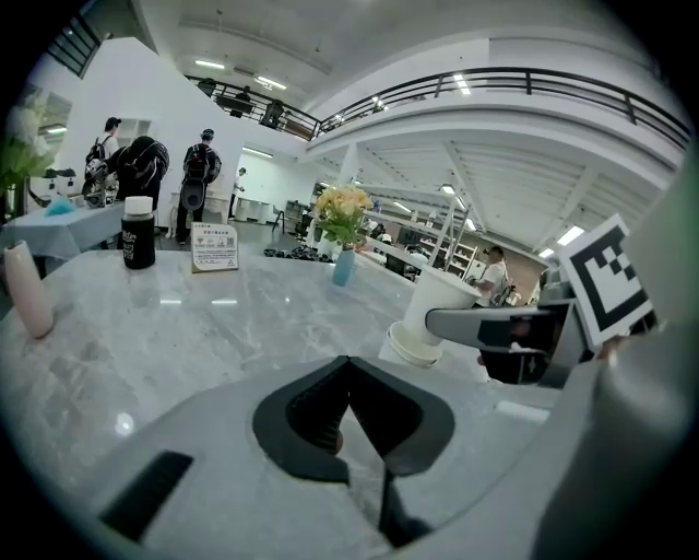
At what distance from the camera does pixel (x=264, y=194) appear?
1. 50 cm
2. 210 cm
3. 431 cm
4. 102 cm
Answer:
3
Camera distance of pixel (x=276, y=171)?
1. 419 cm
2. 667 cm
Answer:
1
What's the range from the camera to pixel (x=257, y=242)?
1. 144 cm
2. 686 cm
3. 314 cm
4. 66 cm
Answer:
3
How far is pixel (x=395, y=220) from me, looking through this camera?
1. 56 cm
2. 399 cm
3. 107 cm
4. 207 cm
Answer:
4
